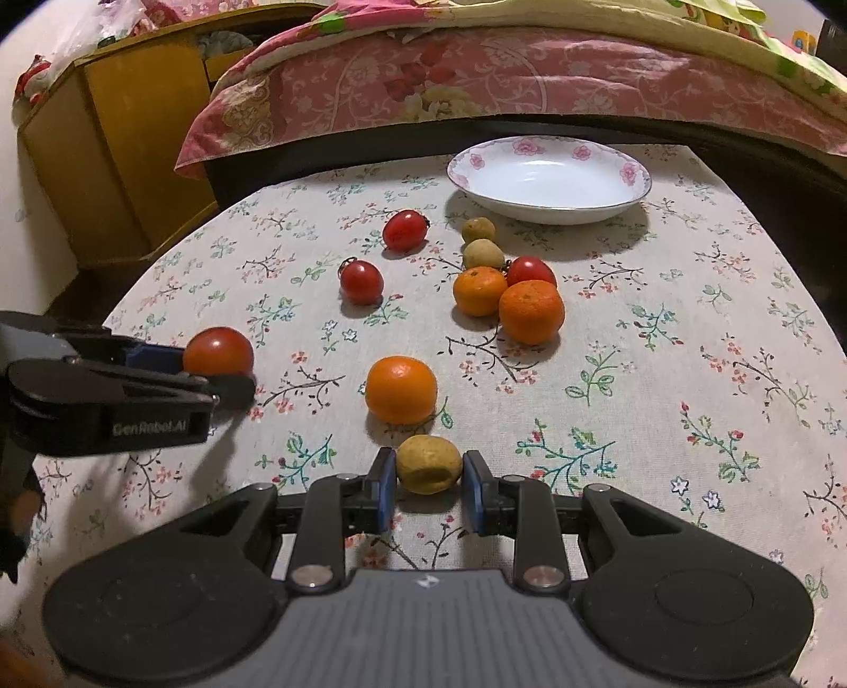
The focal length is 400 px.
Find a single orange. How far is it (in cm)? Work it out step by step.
Location: (401, 389)
Opposite edges: (365, 390), (437, 390)
Size in the image = 437 - 365 = 72 px
Physical size ≈ 3.4 cm
Distance from the camera = focal length × physical size / size in the image = 400 × 3.4 / 72 = 18.9 cm
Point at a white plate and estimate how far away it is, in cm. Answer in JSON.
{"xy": [630, 175], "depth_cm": 30.3}
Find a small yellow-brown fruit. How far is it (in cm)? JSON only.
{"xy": [429, 464], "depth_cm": 14.0}
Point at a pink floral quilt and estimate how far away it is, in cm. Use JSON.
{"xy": [424, 80], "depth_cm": 35.5}
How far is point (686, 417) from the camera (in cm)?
16.9
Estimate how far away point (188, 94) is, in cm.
68.6
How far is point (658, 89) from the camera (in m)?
0.287
